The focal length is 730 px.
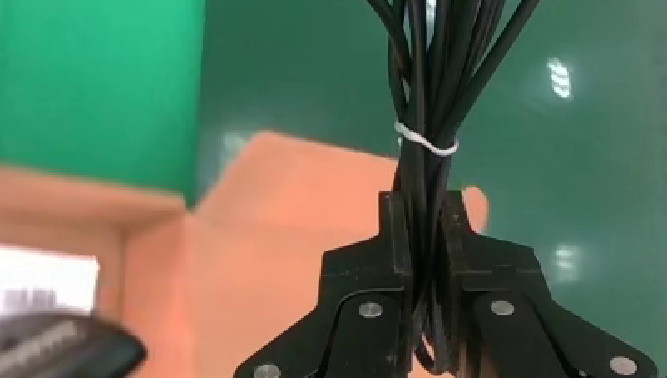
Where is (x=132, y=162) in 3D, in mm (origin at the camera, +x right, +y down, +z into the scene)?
(-106, -14, 392)

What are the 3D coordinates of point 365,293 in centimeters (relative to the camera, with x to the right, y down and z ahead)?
(0.5, 1.7, 12.0)

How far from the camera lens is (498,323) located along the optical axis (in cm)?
10.7

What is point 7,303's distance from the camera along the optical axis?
0.325 metres

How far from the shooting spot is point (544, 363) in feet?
0.319

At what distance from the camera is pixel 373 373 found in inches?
3.87

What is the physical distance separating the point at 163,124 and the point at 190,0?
82 millimetres

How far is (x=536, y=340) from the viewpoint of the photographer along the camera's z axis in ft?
0.336

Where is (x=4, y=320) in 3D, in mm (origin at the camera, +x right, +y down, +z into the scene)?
(-134, 54, 303)

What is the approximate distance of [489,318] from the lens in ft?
0.357

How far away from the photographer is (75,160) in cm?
36.7

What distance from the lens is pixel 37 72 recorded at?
36.3 cm

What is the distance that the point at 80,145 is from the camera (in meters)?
0.371
